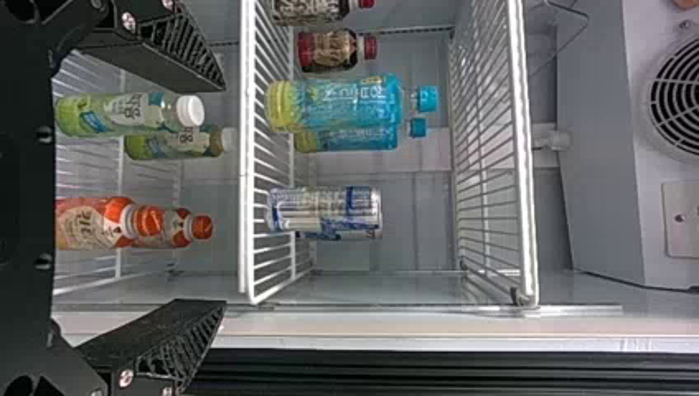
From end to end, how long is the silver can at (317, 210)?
About 5.4 inches
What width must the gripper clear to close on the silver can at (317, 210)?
About 2.4 inches
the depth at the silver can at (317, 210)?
About 16.3 inches
